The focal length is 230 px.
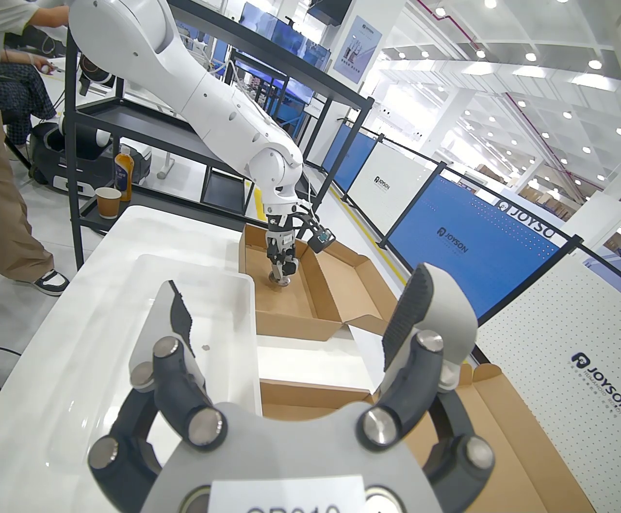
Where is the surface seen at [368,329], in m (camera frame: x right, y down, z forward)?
(0.154, 0.204, 0.587)

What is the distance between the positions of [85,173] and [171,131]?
736 mm

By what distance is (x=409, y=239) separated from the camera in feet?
8.179

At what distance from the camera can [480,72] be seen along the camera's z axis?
364.8cm

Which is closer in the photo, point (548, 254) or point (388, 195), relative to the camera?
point (548, 254)

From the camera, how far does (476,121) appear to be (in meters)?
4.678

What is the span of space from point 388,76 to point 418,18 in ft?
5.688

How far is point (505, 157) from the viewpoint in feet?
16.382

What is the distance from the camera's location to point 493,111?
14.741 feet

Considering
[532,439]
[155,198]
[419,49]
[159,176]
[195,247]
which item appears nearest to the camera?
[532,439]

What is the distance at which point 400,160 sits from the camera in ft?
8.260

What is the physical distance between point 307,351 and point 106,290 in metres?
0.365

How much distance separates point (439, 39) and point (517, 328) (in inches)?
178.04

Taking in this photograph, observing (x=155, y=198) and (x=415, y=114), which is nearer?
(x=155, y=198)

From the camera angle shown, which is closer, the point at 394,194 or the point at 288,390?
the point at 288,390

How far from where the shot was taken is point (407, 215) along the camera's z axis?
2.543 meters

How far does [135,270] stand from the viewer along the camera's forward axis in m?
0.381

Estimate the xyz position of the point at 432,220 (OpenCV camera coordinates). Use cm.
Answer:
(123.8, -27.7, 229.3)

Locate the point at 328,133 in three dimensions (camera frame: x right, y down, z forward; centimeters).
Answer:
(28.9, -161.3, 326.7)

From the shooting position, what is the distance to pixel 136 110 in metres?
0.729

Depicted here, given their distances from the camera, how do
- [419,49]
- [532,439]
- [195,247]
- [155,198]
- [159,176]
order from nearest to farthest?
[532,439] < [195,247] < [155,198] < [159,176] < [419,49]

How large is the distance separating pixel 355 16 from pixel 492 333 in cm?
313.4

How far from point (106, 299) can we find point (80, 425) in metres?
0.179
